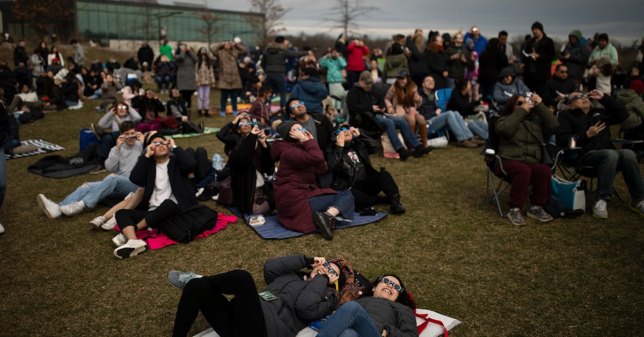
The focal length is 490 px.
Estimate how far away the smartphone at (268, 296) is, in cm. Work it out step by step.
Edge pixels: (258, 293), (277, 298)
Physical span parallel to the image plane ≈ 14.6 cm
Span in the image = √((277 - 258)² + (298 - 293)²) = 20 px
Depth = focal length · physical span / span in the image = 490 · 14.6 / 20 = 357.7 cm
